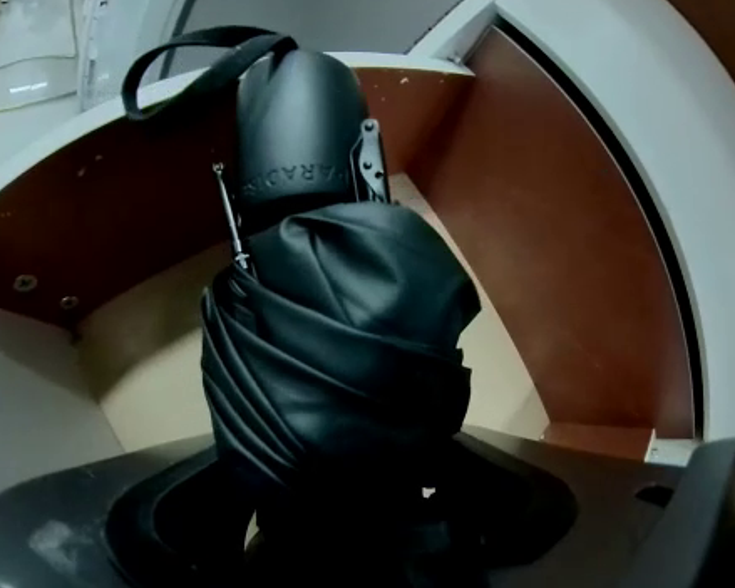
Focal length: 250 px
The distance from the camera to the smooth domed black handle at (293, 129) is 3.2 in.
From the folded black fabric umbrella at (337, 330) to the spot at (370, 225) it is 1.3 in.
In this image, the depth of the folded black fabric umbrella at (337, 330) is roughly 2.9 in.
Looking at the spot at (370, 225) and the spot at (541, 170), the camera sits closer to the spot at (370, 225).
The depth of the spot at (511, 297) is 7.6 in.
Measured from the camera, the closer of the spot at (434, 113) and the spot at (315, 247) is the spot at (315, 247).
